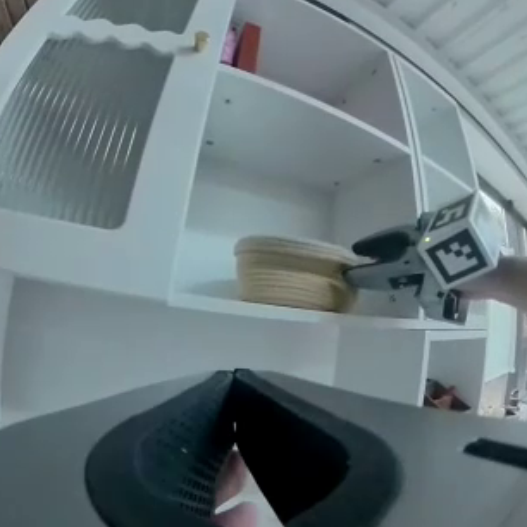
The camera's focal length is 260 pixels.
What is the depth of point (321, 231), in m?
0.628
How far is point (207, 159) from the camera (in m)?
0.562
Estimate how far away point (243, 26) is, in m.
0.456
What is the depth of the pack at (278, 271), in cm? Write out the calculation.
Physical span ≈ 16.1 cm
Edges: (236, 266), (345, 279)
Span in pixels = √((345 − 236)² + (279 − 266)²) = 110 px
Depth = focal length × physical span ÷ span in pixels = 260 × 16.1 ÷ 110 = 38.1 cm
